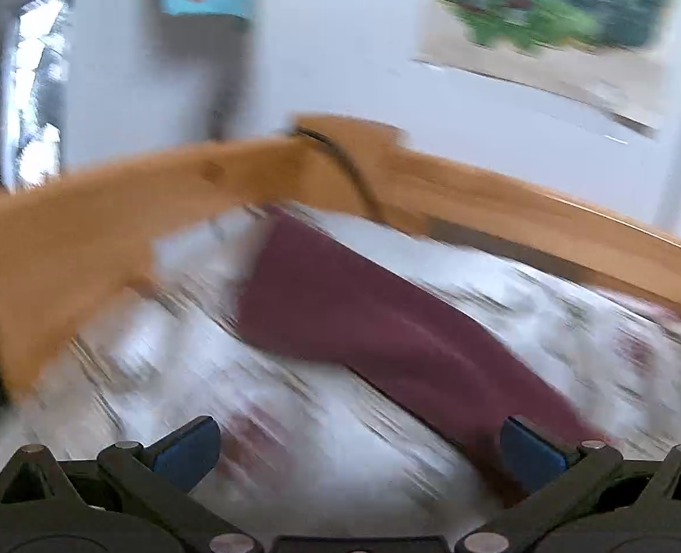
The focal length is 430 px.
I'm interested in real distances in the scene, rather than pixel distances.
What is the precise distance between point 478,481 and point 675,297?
28.5 cm

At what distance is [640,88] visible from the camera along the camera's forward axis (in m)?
0.315

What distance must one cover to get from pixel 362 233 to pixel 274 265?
7.6 cm

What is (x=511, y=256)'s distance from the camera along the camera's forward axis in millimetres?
354

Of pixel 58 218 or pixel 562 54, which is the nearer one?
pixel 58 218

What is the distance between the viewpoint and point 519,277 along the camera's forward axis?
0.913ft

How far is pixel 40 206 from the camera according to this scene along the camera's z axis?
0.584ft

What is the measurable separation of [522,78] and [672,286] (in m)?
0.238

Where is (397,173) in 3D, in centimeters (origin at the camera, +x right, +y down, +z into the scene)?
(5.1, -9.4, 38.4)

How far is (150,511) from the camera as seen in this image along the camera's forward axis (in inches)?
2.56

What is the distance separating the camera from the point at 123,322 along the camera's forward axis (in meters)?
0.211

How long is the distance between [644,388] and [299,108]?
1.458 ft

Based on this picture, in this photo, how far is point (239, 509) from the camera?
14.8 cm

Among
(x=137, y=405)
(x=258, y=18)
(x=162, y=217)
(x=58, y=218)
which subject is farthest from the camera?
(x=258, y=18)

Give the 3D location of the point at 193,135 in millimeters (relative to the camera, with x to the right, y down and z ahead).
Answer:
(-188, -183, 516)

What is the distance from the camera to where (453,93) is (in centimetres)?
40.0

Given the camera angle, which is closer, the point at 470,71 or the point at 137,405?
the point at 137,405
